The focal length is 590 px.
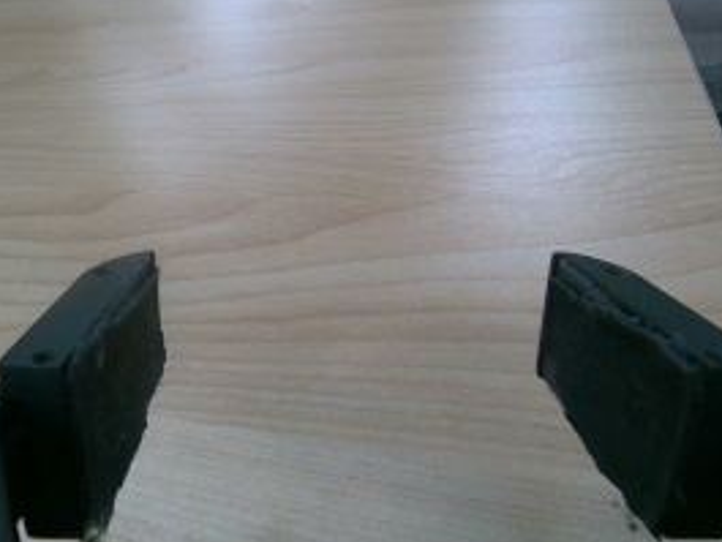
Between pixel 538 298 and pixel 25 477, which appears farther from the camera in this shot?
pixel 538 298

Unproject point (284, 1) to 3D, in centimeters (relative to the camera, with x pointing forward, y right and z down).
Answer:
(32.3, -4.3, -15.0)

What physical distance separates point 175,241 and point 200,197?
23 millimetres

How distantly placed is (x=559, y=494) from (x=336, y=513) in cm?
4.5

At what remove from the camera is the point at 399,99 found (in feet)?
0.77

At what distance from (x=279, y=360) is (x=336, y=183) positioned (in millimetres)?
74

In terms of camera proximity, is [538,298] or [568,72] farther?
[568,72]

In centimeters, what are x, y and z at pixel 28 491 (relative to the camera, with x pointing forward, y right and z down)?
(6.6, -3.9, 2.6)

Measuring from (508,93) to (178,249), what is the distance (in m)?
0.14

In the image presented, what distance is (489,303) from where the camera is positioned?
159 millimetres

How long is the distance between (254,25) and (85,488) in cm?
28.3

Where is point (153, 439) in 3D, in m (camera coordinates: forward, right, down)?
(0.138, -0.050, 0.040)

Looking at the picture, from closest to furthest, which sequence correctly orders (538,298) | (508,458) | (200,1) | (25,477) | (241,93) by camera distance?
1. (25,477)
2. (508,458)
3. (538,298)
4. (241,93)
5. (200,1)

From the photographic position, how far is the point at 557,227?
6.97 inches

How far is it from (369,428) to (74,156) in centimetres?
17.3

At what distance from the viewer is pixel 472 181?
0.20 m

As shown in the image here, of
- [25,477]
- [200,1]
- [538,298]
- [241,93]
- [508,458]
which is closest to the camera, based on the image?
[25,477]

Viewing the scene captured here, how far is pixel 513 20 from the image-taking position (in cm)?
27.5

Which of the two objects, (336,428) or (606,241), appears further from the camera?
(606,241)

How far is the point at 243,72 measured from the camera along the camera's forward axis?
267 millimetres

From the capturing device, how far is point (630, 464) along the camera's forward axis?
8.0 centimetres

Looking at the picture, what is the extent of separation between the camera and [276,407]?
0.14 meters

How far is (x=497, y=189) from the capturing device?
0.19 metres
